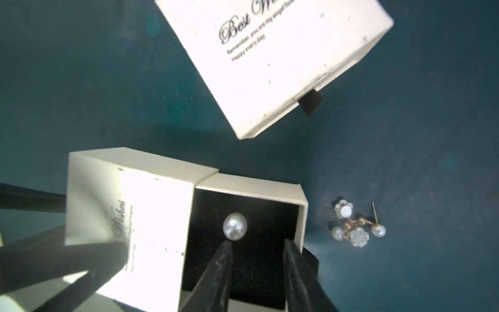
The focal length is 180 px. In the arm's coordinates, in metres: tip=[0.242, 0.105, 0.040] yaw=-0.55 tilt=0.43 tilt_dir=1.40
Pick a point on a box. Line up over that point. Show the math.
Box: pixel (267, 50)
Spot straight below the gripper: (259, 225)
Error right in the picture ≈ 0.008 m
Error up in the picture ≈ 0.096 m
Picture right, in the arm's axes = (cos(yaw), sin(yaw)) = (cos(-0.55), sin(-0.55)) = (0.853, -0.523)
Picture up, in the arm's axes = (-sin(yaw), cos(yaw)) = (0.523, 0.853)
Move = error right * picture right + error up * picture up = 0.008 * (0.853, -0.523) + 0.096 * (0.523, 0.853) = (0.057, 0.078) m
New position = tip + move = (0.242, 0.105) + (0.057, 0.078) = (0.299, 0.183) m
Length of the move = sqrt(0.057^2 + 0.078^2) = 0.097 m
Lined up to begin with (within 0.02 m)? 0.097 >= 0.02, so no
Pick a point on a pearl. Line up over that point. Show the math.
Pearl: pixel (378, 229)
Spot straight below the gripper: (259, 225)
Error right in the picture ≈ 0.078 m
Error up in the picture ≈ 0.005 m (measured parallel to the ground, though from here the point appears below the landing spot)
Picture right, in the arm's axes = (cos(yaw), sin(yaw)) = (cos(-0.55), sin(-0.55)) = (0.853, -0.523)
Picture up, in the arm's axes = (-sin(yaw), cos(yaw)) = (0.523, 0.853)
Move = error right * picture right + error up * picture up = 0.078 * (0.853, -0.523) + 0.005 * (0.523, 0.853) = (0.069, -0.037) m
New position = tip + move = (0.242, 0.105) + (0.069, -0.037) = (0.311, 0.068) m
Length of the move = sqrt(0.069^2 + (-0.037)^2) = 0.078 m
Lined up to begin with (within 0.02 m)? 0.078 >= 0.02, so no
